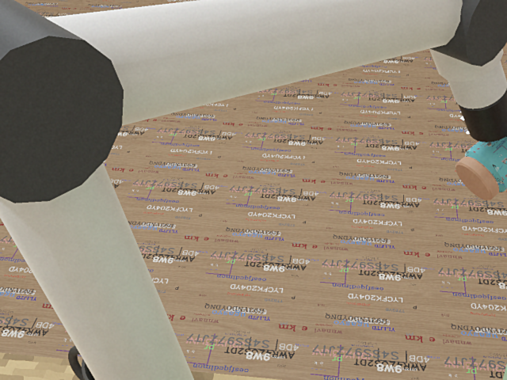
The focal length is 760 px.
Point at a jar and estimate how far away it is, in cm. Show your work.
Position in the image: (485, 169)
Edges: (481, 142), (481, 198)
Span in pixels = 198 - 142 = 56 px
Real span ≈ 6.8 cm
Depth = focal length × real span / span in pixels = 760 × 6.8 / 56 = 92.3 cm
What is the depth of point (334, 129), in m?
2.88
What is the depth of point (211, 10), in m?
0.49
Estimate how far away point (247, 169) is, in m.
2.69
